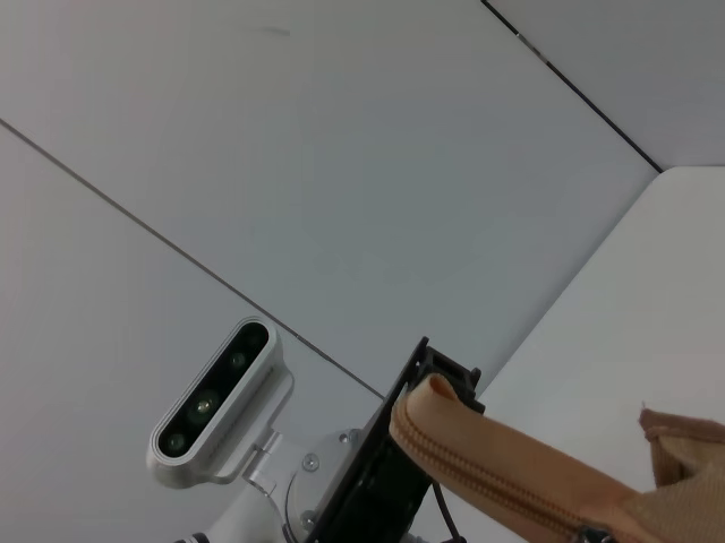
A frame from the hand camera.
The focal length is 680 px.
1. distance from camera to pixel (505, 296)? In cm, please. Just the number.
77.5
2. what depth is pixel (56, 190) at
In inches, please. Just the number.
26.8
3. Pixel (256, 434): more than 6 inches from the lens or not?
Yep
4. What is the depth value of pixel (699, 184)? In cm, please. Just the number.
67.3
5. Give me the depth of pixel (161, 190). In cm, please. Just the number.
69.6
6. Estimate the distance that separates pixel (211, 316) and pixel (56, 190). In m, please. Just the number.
0.195
